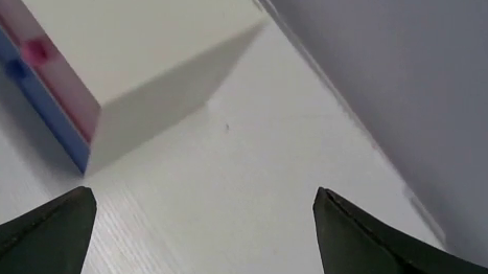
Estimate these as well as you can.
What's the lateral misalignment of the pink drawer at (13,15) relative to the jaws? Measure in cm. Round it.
Left: 15 cm
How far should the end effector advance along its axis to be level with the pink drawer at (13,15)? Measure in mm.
186 mm
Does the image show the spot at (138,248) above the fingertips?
No
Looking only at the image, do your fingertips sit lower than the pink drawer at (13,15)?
Yes
